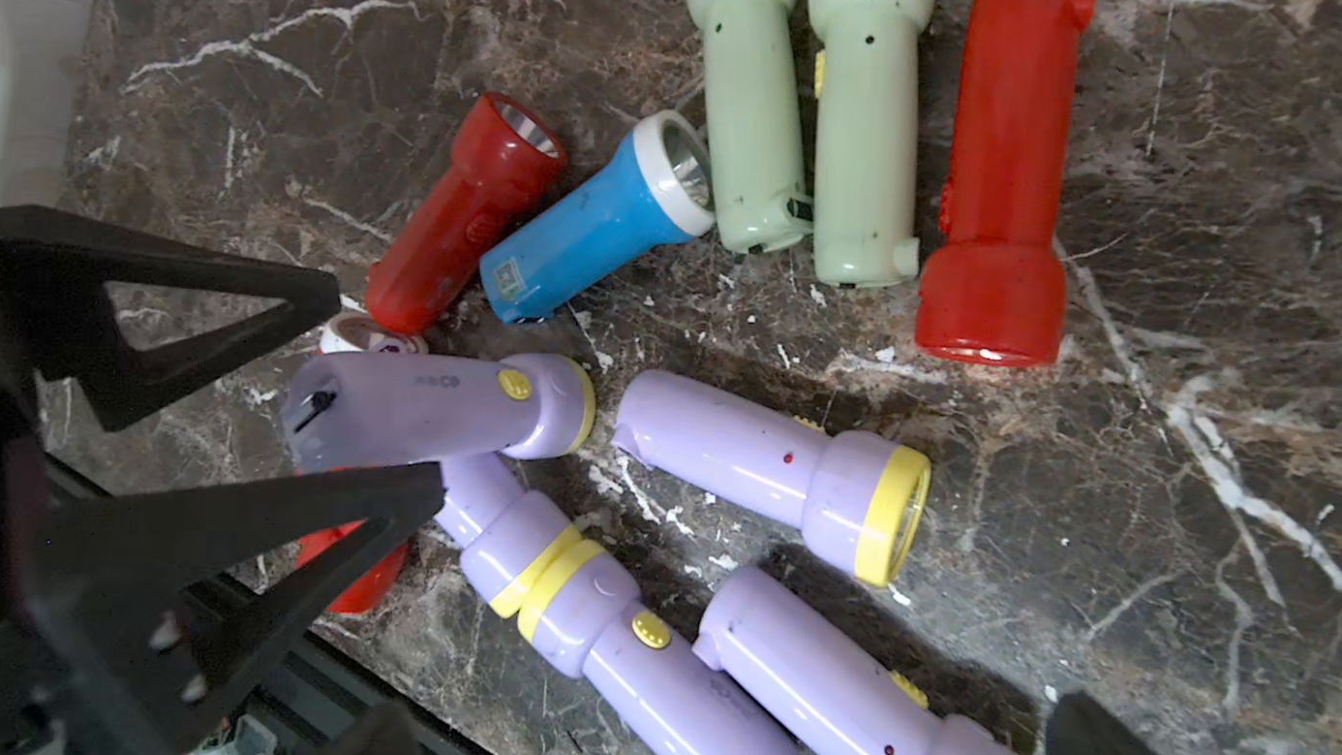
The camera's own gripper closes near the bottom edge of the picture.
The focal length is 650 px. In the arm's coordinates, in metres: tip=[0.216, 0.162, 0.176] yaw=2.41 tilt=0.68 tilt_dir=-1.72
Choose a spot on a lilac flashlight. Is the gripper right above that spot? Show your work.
Lilac flashlight: at (438, 406)
Where the gripper would land: (893, 566)
Offset right in the image ≈ -0.151 m
Offset up in the image ≈ 0.047 m
Image right, in the arm's axes = (cos(yaw), sin(yaw)) = (cos(2.41), sin(2.41)) = (-0.744, 0.668)
Image up, in the arm's axes = (-sin(yaw), cos(yaw)) = (-0.668, -0.744)
Move = offset right × image right + offset up × image up = -0.151 × (-0.744, 0.668) + 0.047 × (-0.668, -0.744) = (0.081, -0.136) m
New position = tip + move = (0.216, 0.162) + (0.081, -0.136) = (0.297, 0.026) m
Length of the move = √(0.081² + (-0.136)²) = 0.158 m
Lined up (within 0.02 m)? 0.158 ≥ 0.02, so no
